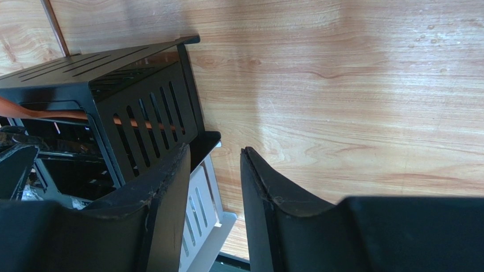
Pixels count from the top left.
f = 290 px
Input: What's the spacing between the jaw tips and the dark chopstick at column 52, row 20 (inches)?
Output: 11.7 inches
